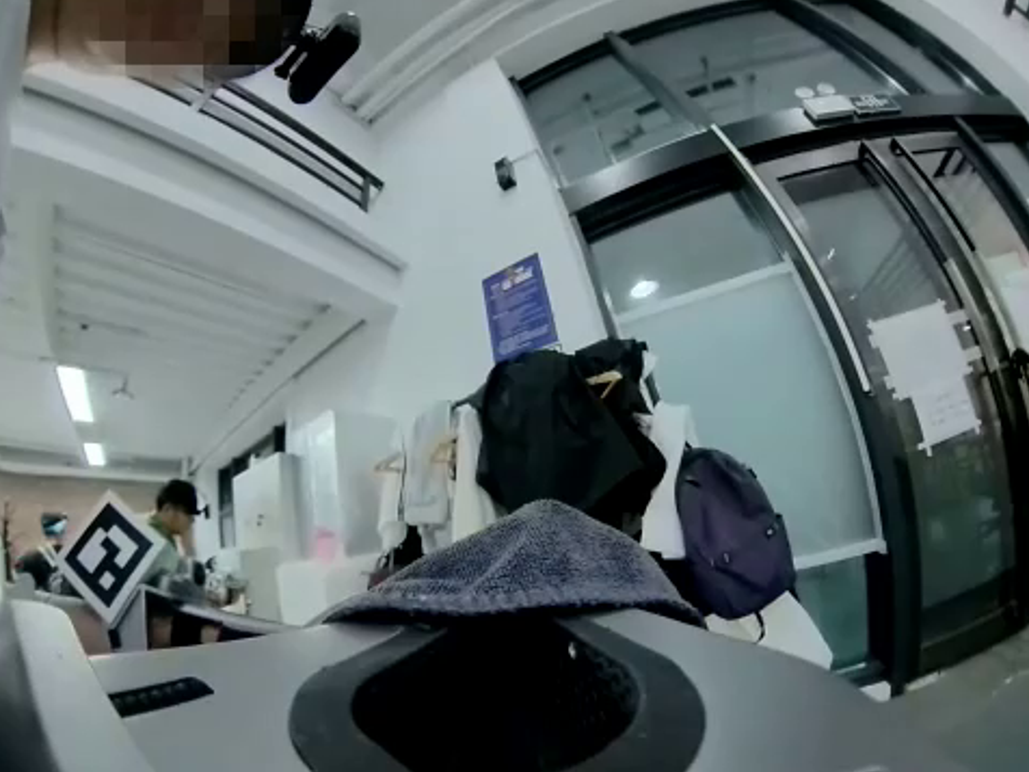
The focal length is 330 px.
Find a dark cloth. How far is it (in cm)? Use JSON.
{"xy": [556, 440], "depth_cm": 75.4}
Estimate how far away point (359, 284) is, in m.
1.59
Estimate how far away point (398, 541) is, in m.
1.18
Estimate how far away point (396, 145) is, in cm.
220.6
